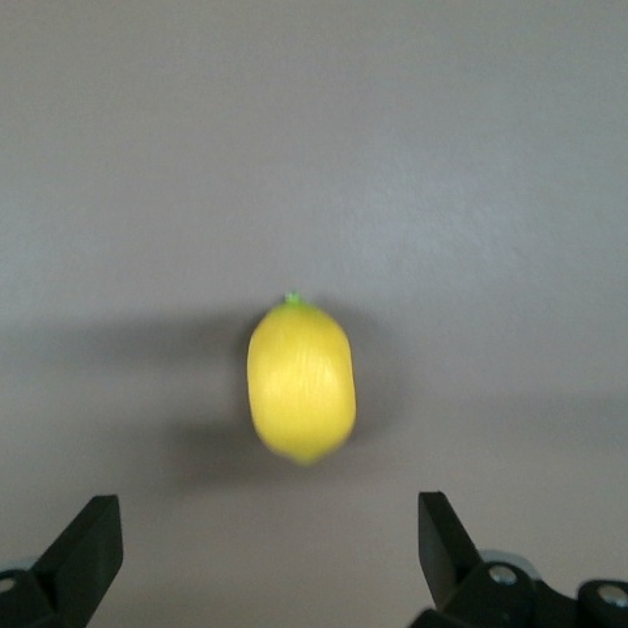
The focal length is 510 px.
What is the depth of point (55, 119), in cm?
30.4
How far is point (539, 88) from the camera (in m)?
0.29
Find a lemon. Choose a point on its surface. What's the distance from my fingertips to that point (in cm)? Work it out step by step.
Where the fingertips would meet: at (270, 500), depth ≈ 16.4 cm
Lemon: at (302, 393), depth ≈ 24.9 cm
Forward = object depth - fingertip depth = 24.9 - 16.4 = 8.5 cm
Right of the fingertips ≈ 1.0 cm
Down from the fingertips ≈ -2.2 cm
Straight-line distance = √(forward² + right² + down²) = √(8.5² + 1.0² + (-2.2)²) = 8.8 cm
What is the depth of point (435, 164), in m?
0.29
